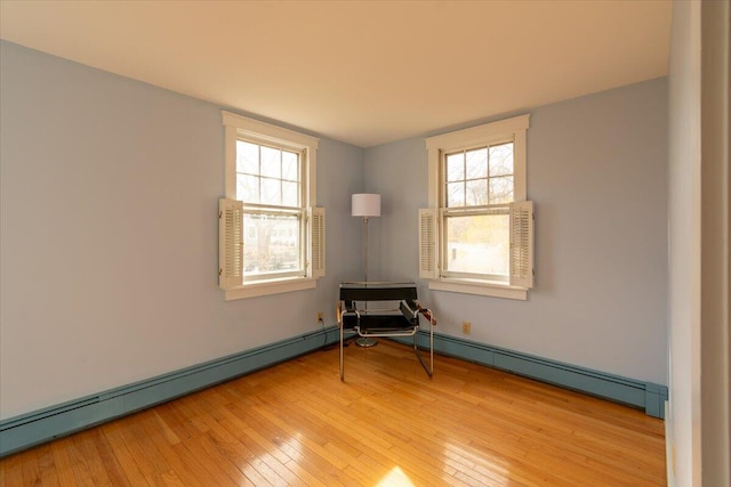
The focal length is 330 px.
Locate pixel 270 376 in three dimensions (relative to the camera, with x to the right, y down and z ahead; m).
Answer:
(-0.87, 1.22, 3.04)

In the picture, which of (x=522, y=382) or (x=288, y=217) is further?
(x=288, y=217)

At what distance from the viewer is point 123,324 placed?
2.37 metres

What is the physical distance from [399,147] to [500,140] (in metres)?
1.16

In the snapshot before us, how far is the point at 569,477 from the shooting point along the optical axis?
5.84 feet

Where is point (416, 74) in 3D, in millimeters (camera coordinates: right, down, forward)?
(358, -1191, 2342)

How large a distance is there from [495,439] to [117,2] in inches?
127

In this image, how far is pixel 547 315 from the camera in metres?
2.87

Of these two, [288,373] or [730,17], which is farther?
[288,373]

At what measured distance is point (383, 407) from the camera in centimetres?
250

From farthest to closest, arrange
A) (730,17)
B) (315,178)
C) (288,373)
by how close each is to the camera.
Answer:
(315,178) → (288,373) → (730,17)

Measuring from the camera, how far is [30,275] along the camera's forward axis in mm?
2004

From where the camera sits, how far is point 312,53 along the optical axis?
207 cm

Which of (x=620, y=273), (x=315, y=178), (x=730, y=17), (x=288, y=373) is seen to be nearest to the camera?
(x=730, y=17)

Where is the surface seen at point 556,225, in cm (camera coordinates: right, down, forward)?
(162, -15, 282)

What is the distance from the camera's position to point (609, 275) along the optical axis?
2578mm

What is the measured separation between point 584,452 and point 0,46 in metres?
4.17

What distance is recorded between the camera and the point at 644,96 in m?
2.41

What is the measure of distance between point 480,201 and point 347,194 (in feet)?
5.11

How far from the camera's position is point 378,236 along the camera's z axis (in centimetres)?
411

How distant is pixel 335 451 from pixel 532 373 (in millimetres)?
1904

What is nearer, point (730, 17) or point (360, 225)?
point (730, 17)

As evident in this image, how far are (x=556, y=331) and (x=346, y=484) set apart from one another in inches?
82.7
